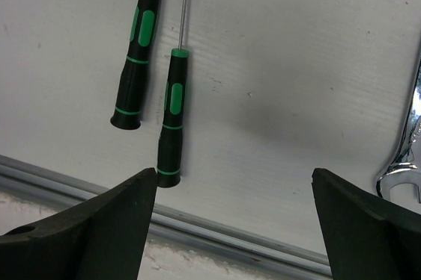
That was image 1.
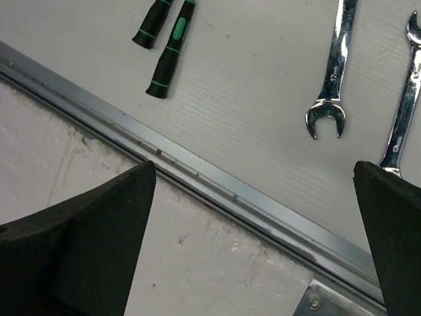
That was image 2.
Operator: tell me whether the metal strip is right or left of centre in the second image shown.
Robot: right
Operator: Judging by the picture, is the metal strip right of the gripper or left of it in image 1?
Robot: left
